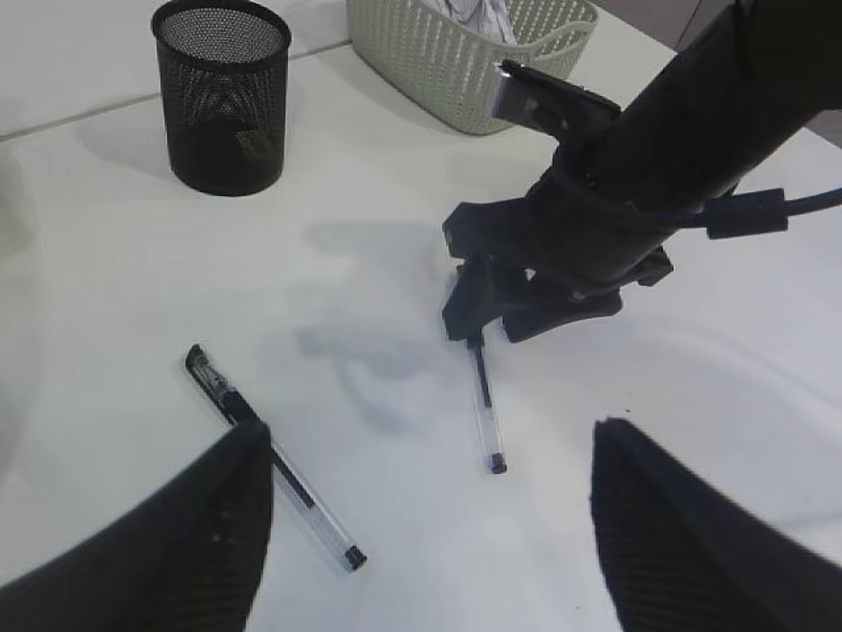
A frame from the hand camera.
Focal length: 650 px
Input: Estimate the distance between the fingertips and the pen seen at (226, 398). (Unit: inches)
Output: 9.9 in
